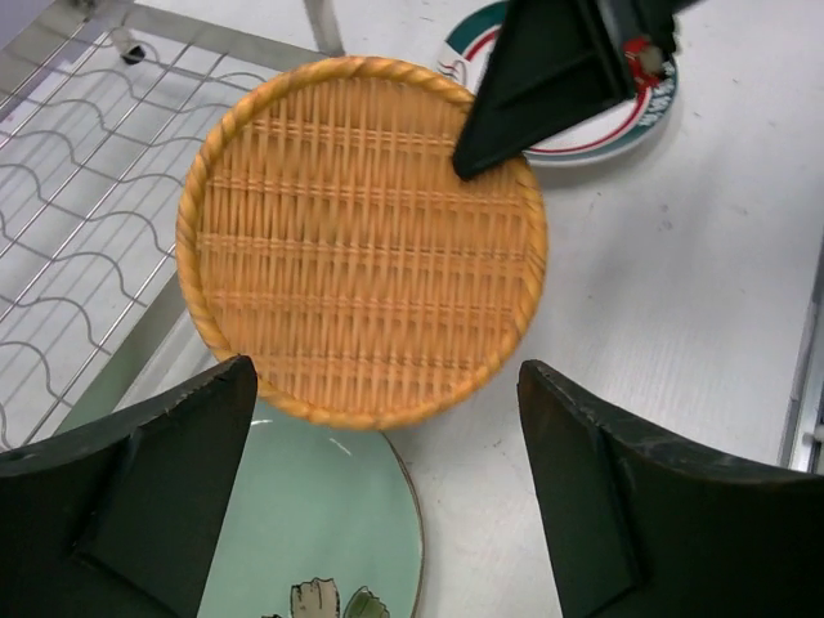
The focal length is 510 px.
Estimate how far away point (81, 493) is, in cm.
7.4
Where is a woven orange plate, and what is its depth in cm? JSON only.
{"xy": [376, 280], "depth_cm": 25.3}
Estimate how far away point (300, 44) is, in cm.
50.0
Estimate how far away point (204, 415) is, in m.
0.117
